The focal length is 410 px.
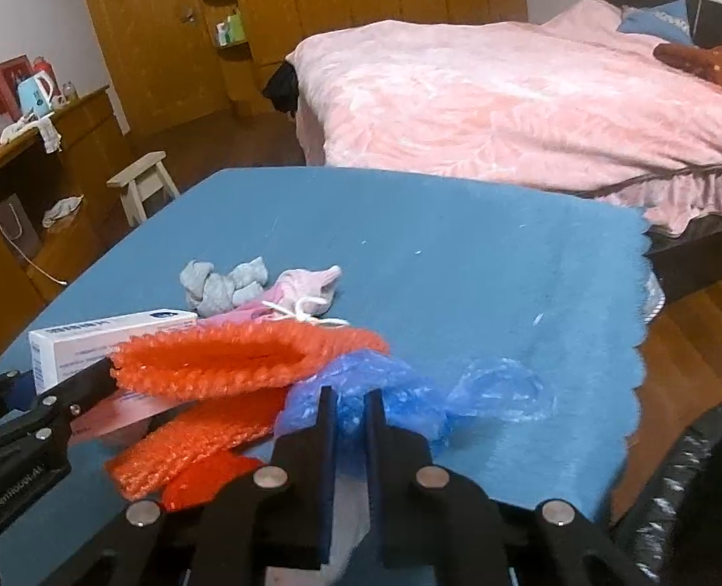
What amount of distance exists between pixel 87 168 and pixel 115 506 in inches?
75.04

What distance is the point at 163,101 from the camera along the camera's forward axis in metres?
3.032

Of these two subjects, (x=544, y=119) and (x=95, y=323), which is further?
(x=544, y=119)

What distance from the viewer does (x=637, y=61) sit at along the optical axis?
940mm

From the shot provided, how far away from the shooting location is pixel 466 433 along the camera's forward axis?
219 mm

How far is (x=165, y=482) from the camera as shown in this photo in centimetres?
17.5

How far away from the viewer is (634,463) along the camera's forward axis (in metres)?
0.598

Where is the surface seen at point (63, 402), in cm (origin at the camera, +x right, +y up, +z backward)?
(-12.7, -4.6, -13.6)

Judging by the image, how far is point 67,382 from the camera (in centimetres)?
14.6

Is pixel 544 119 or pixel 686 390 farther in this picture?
pixel 686 390

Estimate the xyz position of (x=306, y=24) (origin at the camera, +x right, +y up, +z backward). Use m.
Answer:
(-0.378, 1.958, -2.474)

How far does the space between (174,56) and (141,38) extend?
0.364 metres

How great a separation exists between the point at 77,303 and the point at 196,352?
0.351m

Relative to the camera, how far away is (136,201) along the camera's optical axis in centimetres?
162.9

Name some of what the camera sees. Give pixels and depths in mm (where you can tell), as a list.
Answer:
- carton [109, 333]: 176 mm
- crumpled blue plastic bag [401, 390]

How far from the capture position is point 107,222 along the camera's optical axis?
5.425 feet

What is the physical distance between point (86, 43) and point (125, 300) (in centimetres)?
359.7
